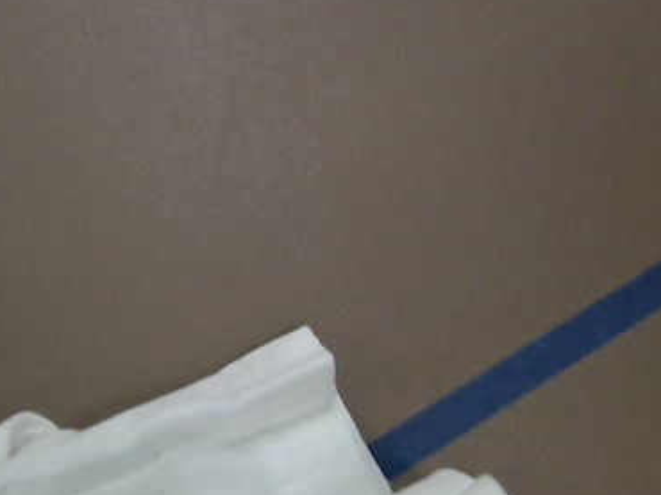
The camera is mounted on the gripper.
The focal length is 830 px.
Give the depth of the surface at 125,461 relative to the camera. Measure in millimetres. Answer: I'd say 186 mm.
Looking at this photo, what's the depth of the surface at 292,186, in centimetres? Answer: Approximately 22.5 cm.
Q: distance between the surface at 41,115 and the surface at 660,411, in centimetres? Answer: Close to 17.9 cm.
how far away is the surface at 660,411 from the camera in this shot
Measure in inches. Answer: Somewhere near 8.3 in.
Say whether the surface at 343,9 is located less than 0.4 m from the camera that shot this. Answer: yes
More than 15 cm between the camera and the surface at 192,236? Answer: yes
